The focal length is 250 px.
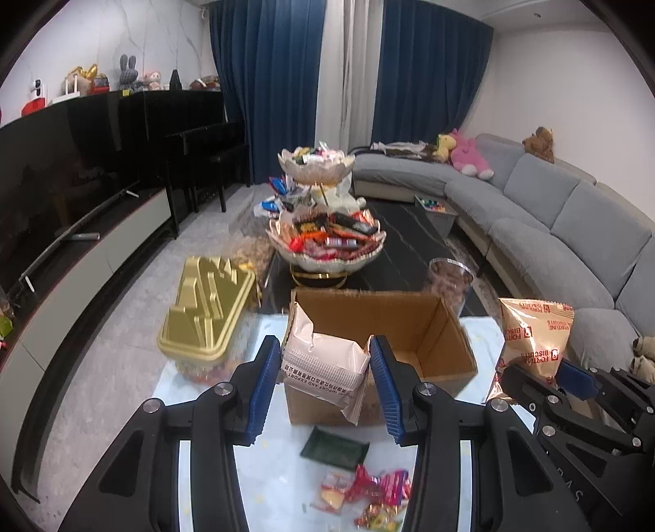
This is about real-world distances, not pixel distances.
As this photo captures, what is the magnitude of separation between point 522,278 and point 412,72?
7.422ft

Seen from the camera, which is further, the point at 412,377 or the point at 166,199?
the point at 166,199

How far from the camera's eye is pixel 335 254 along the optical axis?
1.785 ft

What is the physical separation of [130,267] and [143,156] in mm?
786

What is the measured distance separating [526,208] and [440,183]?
725 millimetres

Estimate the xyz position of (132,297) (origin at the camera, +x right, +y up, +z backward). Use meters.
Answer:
(-1.052, -0.107, -1.086)

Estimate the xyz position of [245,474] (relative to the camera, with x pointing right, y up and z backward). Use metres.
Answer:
(-0.113, -0.277, -0.264)

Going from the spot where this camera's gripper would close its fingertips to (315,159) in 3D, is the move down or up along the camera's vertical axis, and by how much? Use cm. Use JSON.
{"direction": "up", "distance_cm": 30.5}

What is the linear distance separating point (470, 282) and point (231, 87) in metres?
2.791

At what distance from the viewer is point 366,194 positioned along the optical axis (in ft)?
6.163

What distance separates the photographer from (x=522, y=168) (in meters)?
1.445

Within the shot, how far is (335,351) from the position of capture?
118 mm

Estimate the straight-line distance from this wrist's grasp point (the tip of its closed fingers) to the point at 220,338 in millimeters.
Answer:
259

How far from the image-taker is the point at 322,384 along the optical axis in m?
0.112

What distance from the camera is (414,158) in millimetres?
1906

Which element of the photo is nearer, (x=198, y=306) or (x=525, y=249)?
(x=198, y=306)

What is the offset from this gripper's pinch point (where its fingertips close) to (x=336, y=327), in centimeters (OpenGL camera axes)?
(1.9, -4.5, -26.9)

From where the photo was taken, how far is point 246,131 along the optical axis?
2.186m

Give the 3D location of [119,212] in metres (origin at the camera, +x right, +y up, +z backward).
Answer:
(-1.174, 0.376, -1.052)

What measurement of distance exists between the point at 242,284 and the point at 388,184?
5.503 ft

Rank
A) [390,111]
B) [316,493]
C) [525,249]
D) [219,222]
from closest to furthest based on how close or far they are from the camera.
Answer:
[316,493], [525,249], [219,222], [390,111]

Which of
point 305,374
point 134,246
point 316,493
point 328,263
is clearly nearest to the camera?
point 305,374

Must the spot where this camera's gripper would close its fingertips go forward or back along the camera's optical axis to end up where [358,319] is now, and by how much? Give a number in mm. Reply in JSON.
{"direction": "forward", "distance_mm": 258}

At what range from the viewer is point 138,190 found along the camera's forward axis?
4.333ft

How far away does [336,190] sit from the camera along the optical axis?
0.862 m

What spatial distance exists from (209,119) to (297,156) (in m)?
2.150

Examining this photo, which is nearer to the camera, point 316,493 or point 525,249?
point 316,493
